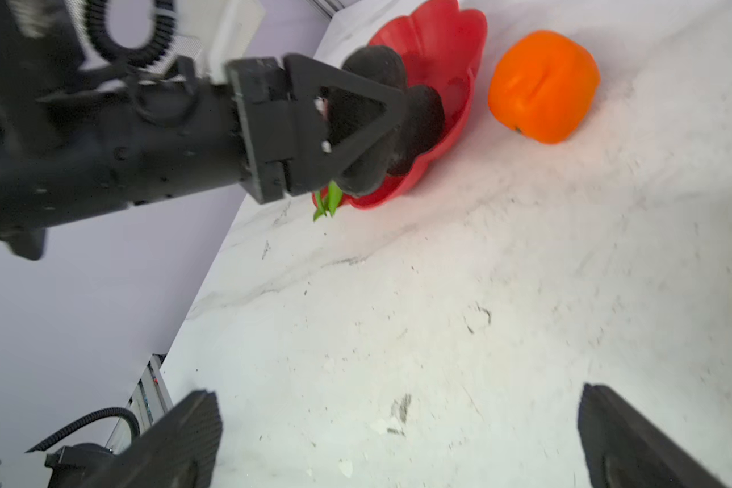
Drag the orange at pixel (x=546, y=77) horizontally toward the nearest side edge of the frame. Which of its sides is at the back, left or right? left
To keep a napkin apart from the orange at pixel (x=546, y=77), which side of the photo, left or right, should it be placed on? left
